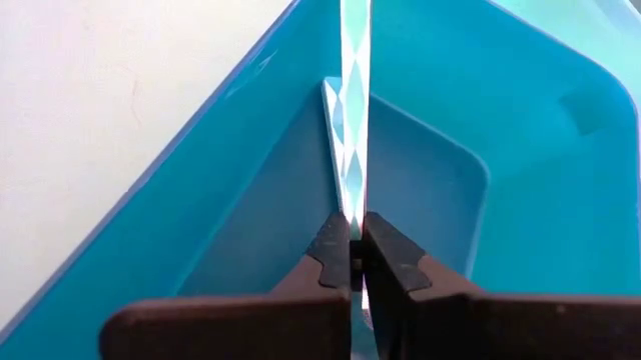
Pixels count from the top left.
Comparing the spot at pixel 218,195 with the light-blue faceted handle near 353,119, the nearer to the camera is the light-blue faceted handle near 353,119.
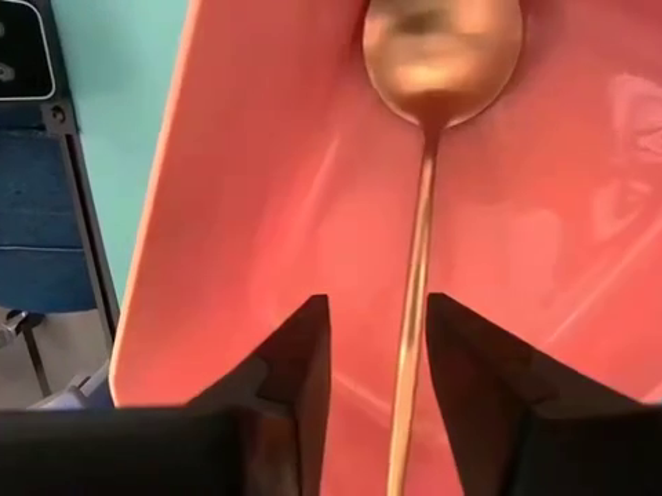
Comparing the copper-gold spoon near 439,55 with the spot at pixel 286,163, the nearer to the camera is the copper-gold spoon near 439,55.
